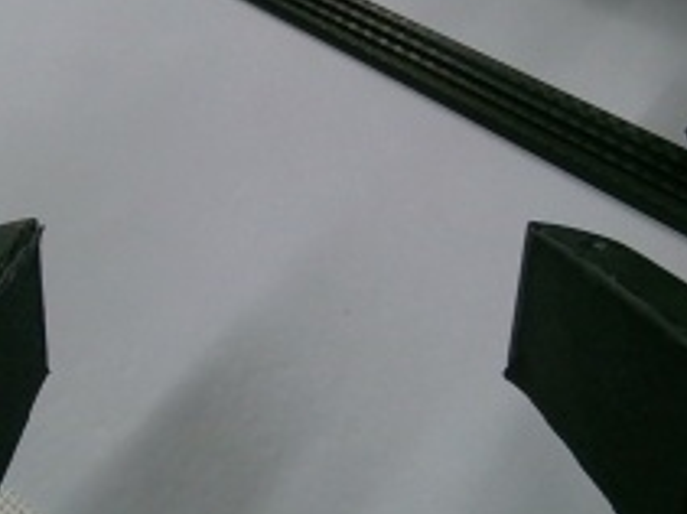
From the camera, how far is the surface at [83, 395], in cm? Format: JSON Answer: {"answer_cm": 14}
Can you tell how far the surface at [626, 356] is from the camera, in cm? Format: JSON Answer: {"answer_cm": 8}
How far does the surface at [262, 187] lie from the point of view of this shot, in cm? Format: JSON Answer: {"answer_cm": 17}
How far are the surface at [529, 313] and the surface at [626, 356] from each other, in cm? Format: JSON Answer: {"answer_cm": 2}
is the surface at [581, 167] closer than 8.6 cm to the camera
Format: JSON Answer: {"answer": false}
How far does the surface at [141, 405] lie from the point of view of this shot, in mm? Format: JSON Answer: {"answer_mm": 141}
